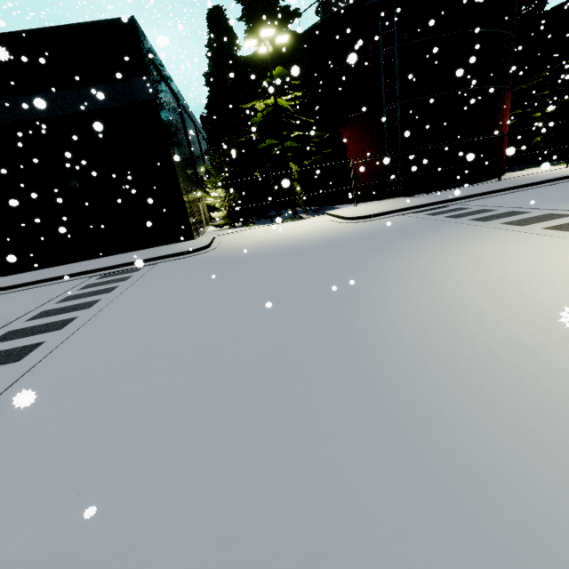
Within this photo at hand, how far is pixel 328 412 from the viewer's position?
308cm

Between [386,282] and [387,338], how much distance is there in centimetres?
234

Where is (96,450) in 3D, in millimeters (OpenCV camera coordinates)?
(-2076, 1830, 3141)

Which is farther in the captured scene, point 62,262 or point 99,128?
point 62,262

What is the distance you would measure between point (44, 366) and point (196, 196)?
1957 cm

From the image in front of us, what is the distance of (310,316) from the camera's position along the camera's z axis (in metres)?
5.33

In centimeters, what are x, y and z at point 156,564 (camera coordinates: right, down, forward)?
(-92, 200, 204)

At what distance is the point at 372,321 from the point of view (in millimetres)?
4734

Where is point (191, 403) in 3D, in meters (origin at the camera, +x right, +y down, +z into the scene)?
(-1.18, 1.51, 3.62)

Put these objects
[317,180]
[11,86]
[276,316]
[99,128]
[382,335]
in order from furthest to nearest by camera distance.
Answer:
[317,180], [11,86], [276,316], [382,335], [99,128]

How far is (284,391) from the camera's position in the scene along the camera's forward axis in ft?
11.5

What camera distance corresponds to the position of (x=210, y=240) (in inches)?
609

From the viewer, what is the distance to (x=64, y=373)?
4.90 metres

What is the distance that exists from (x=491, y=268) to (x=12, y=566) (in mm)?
7874

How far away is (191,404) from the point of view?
359cm

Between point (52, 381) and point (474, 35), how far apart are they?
1048 inches

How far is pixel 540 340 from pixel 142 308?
7.96m

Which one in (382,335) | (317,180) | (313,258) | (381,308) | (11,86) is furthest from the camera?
(317,180)

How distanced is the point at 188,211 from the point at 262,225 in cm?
483

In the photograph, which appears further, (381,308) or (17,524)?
(381,308)

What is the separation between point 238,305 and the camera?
6.50 meters

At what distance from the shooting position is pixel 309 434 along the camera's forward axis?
2850 millimetres
